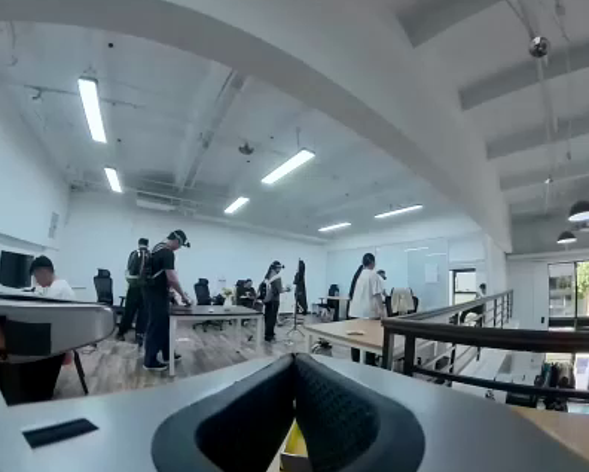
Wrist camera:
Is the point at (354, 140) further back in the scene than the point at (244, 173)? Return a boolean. False
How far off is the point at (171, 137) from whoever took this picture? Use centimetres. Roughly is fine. Approximately 339 cm.
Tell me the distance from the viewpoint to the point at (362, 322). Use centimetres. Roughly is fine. About 237 cm from the camera.
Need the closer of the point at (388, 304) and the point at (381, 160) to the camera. Pretty sure it's the point at (388, 304).
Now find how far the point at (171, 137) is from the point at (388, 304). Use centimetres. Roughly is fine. 445 cm
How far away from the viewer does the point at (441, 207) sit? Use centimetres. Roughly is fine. About 496 cm.
